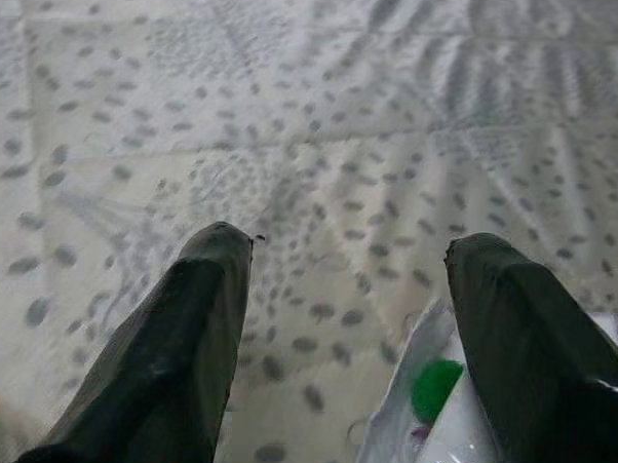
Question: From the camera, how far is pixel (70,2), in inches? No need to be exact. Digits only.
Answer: 9

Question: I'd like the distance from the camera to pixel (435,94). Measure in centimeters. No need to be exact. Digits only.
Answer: 25

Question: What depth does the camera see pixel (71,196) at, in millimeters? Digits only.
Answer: 147

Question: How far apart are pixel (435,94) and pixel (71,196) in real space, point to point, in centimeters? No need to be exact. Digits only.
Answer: 20

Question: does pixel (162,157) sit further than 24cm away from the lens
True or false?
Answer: False.

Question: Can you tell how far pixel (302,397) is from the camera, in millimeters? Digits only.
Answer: 122

